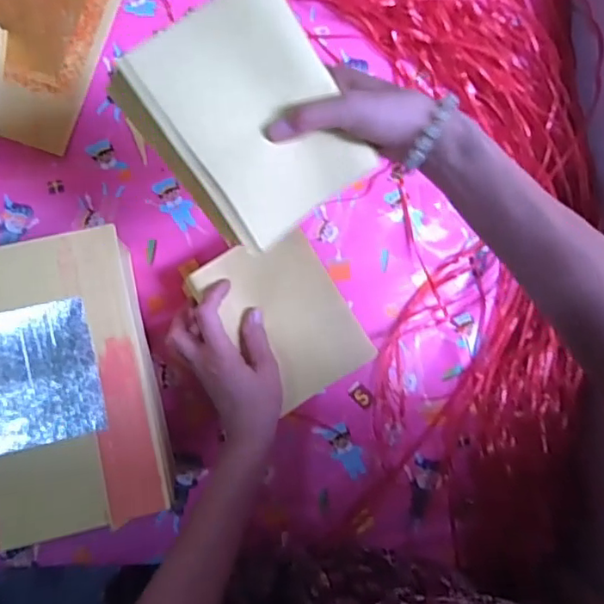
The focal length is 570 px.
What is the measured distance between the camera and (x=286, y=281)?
54.5 cm

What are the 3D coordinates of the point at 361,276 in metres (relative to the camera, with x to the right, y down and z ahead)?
(0.063, -0.030, 0.626)

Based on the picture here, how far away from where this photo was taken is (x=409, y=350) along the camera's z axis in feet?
2.067

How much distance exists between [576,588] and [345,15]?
618 mm

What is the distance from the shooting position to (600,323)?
0.364m

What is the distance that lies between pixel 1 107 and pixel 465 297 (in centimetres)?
53.1

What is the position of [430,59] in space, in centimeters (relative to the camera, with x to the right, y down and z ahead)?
(14.0, -26.5, 61.4)

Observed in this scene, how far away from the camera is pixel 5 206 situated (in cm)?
55.5

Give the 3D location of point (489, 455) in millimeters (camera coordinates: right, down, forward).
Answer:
(187, 152, 624)

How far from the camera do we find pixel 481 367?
24.75 inches

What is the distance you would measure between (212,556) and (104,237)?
253 mm

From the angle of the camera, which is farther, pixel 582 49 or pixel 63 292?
pixel 582 49

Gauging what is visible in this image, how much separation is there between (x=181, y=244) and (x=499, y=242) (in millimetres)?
324

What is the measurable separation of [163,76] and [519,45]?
0.445 m

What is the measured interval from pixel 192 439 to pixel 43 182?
30.6 cm

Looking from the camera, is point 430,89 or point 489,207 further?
point 430,89

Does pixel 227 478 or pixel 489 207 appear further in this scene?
pixel 227 478

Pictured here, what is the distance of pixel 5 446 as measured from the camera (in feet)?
1.417

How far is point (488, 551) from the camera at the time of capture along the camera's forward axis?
0.629m

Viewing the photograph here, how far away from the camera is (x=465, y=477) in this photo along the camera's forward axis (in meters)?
0.639

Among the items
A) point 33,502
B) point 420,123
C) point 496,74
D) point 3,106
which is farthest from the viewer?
point 496,74

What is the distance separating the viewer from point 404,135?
0.387 m

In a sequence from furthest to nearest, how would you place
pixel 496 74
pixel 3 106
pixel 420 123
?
pixel 496 74 → pixel 3 106 → pixel 420 123
